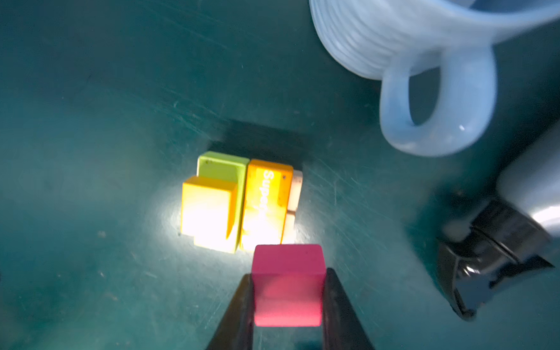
Query: Find the real distance, not the image one, between the point at 379,320 and the pink cube at 288,293.
a. 0.685 m b. 0.324 m c. 0.153 m
Result: c.
Query: I need to know which is nearer the camera, the point at 32,285 or the orange bar at 267,201.
a. the orange bar at 267,201 b. the point at 32,285
Result: a.
Query: Report the depth difference of the pink cube at 288,293 with respect to the point at 493,24.
a. 0.016 m b. 0.031 m
Result: b.
Query: In terms of distance to the camera, which is greater: the point at 379,320 or the point at 478,83?
a. the point at 478,83 b. the point at 379,320
Result: b.
Query: Can you tell how far the point at 463,72 is from the camera?
a. 0.071 m b. 0.013 m c. 0.041 m d. 0.023 m
Result: a.
Query: From this vantage point, how far off is the point at 102,207?
a. 0.093 m b. 0.181 m
Result: b.
Query: Find the distance between the point at 260,348 and the camera.
a. 0.355 m b. 0.213 m c. 0.128 m
Result: b.
Query: Estimate the real-world distance between the point at 478,83 and the orange bar at 267,201.
a. 0.469 m b. 0.228 m c. 0.054 m d. 0.111 m
Result: d.
